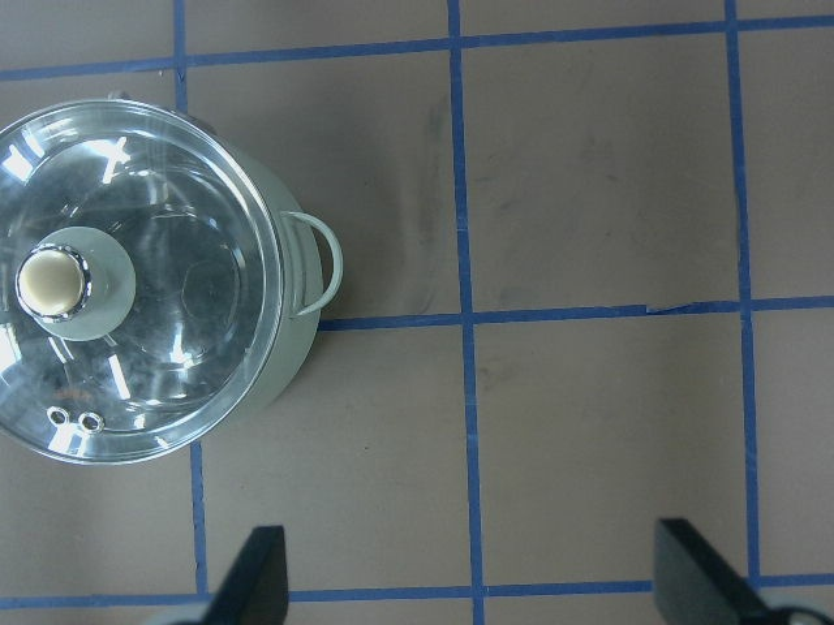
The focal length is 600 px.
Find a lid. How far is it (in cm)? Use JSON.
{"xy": [170, 301], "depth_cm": 43.6}
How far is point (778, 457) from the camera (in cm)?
51.4
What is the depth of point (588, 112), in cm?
51.6
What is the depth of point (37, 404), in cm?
39.9
